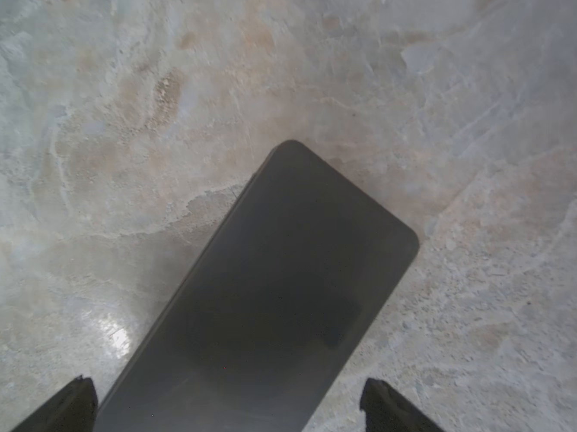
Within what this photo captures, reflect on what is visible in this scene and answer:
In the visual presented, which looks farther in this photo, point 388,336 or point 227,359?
point 388,336

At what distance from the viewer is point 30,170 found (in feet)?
0.366

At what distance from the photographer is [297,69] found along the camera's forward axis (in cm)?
14.1

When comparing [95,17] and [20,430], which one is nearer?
[20,430]

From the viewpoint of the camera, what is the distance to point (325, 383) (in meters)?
0.113

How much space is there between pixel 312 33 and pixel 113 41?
0.093 m

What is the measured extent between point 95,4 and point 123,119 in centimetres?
5.2

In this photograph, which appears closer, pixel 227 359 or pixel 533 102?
pixel 227 359

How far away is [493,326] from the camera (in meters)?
0.160

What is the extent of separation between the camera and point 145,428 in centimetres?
9.4

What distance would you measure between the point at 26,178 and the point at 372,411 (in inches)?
6.31

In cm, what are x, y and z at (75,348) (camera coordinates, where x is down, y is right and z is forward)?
(5.6, -9.5, 11.4)

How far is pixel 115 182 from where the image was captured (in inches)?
4.73

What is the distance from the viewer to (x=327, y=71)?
0.144m

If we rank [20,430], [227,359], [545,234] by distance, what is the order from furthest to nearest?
[545,234] → [227,359] → [20,430]

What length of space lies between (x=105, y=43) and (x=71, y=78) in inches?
0.85

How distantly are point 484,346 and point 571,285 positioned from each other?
2.01 inches

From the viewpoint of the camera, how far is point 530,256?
0.165 m

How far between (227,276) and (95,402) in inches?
2.30

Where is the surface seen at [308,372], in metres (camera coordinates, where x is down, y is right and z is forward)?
(0.055, 0.007, 0.112)

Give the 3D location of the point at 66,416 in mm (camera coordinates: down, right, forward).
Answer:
(51, -59, 66)

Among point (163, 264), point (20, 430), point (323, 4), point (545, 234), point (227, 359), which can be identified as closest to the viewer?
point (20, 430)

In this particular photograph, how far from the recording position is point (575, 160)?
17.1cm
